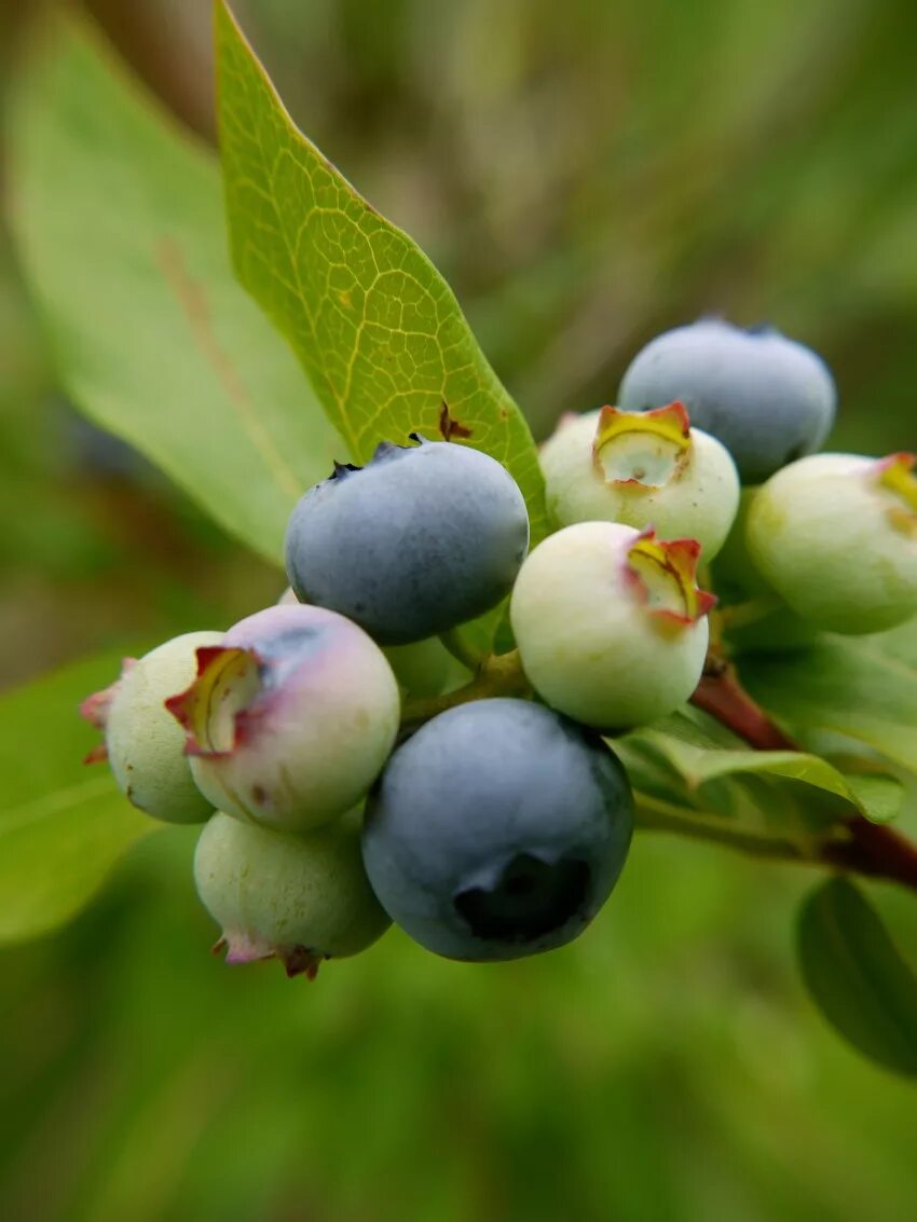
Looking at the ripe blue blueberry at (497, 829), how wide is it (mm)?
13 millimeters

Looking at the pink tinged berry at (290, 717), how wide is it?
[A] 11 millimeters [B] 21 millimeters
A

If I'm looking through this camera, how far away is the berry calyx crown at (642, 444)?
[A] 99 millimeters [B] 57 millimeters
A

